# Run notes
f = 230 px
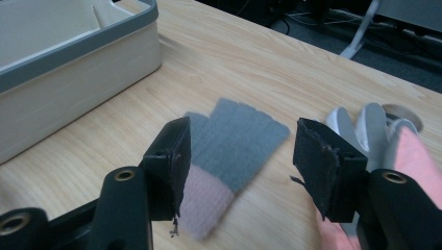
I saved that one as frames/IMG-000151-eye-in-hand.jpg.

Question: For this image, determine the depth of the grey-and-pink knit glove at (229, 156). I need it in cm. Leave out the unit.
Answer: 23

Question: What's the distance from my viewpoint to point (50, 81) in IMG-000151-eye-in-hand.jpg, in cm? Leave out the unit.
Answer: 22

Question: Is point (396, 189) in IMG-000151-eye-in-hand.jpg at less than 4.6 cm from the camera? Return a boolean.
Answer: False

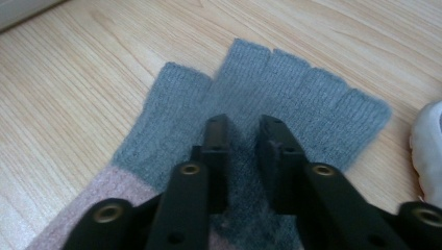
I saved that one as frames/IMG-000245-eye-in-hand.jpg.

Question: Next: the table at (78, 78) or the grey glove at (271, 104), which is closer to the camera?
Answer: grey glove

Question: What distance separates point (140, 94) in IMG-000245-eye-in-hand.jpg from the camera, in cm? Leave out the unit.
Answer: 13

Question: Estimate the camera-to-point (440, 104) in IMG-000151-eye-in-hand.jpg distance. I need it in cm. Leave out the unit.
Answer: 30

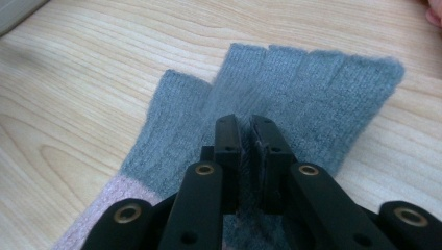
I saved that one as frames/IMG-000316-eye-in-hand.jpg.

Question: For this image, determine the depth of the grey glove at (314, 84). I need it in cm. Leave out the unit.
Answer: 10

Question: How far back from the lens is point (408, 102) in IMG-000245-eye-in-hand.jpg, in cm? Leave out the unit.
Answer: 14

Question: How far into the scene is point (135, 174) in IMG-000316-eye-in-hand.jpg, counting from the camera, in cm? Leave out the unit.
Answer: 10

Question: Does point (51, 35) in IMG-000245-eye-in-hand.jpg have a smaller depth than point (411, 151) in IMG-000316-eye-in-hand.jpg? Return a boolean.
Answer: False

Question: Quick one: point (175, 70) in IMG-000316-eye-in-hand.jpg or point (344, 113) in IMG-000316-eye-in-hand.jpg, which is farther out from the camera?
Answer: point (175, 70) in IMG-000316-eye-in-hand.jpg

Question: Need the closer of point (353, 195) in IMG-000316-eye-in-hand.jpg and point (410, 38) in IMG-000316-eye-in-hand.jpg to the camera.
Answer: point (353, 195) in IMG-000316-eye-in-hand.jpg

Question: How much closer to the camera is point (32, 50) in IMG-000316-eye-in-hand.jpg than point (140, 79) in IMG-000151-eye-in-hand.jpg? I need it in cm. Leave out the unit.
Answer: 14

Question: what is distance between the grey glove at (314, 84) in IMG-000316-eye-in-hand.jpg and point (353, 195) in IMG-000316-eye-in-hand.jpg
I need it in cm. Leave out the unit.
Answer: 5

